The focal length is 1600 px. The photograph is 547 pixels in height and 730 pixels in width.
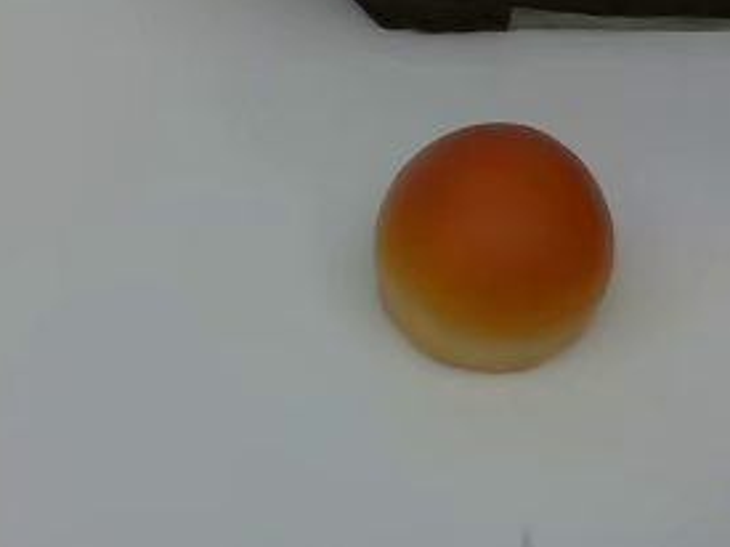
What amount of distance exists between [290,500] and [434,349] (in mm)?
60

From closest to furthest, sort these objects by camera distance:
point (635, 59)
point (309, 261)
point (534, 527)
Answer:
point (534, 527) → point (309, 261) → point (635, 59)

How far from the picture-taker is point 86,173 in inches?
19.39

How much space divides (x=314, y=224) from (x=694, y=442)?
5.06 inches

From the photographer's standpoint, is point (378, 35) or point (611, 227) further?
point (378, 35)

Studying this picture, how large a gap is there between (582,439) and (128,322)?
132 millimetres

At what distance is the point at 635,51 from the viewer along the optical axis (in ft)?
1.75

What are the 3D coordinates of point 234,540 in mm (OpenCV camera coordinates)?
(-34, 70, 417)

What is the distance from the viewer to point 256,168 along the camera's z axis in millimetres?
497

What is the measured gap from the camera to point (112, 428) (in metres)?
0.44

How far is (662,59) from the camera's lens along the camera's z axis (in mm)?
532

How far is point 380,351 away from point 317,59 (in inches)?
4.63

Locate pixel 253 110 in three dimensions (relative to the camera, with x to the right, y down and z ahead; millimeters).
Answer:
(-35, -52, 512)

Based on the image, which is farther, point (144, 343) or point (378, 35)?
point (378, 35)

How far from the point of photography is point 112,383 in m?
0.45

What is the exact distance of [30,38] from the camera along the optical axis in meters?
0.53

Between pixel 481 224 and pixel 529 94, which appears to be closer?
pixel 481 224

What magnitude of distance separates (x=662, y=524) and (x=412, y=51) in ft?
0.61

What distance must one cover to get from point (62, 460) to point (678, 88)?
0.23 m

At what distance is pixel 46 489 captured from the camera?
16.68 inches

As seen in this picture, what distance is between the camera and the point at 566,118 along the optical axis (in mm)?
515

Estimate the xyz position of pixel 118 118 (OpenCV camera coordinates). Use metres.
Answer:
(-0.078, -0.049, 0.507)

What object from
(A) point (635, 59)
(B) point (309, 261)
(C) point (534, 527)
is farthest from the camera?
(A) point (635, 59)
